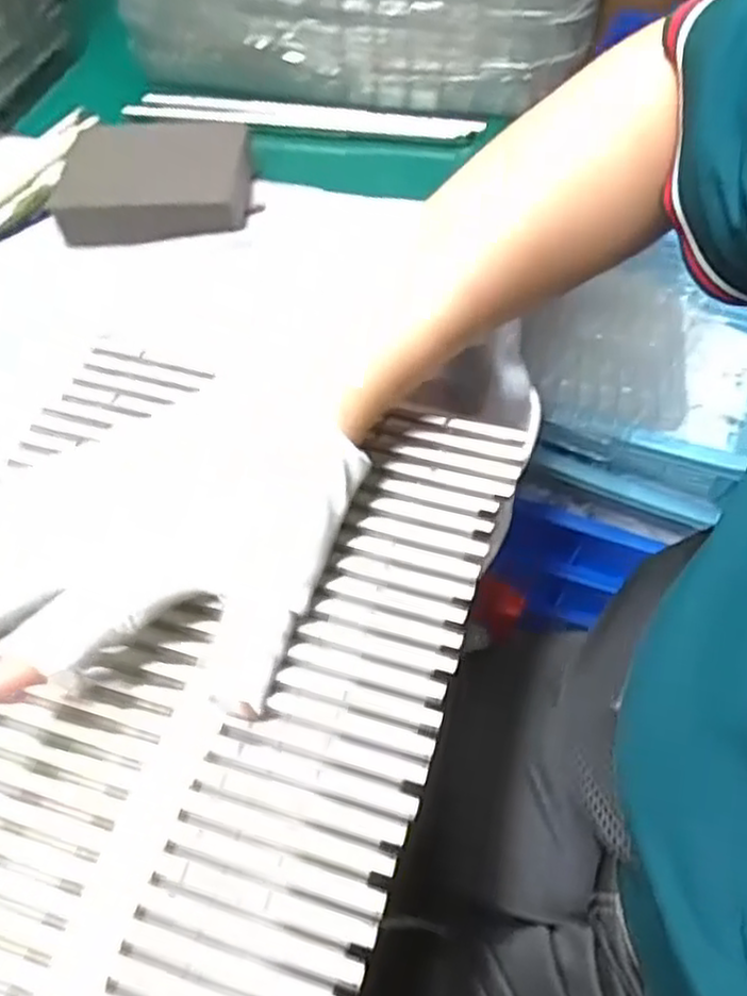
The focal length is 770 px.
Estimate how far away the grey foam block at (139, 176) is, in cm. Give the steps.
Edges: (50, 197), (252, 187)
True size ≈ 11.1 cm
Size in the image = √((252 - 50)² + (197 - 187)²) = 202 px
Depth = focal length · true size / size in the image = 770 · 11.1 / 202 = 42.3 cm
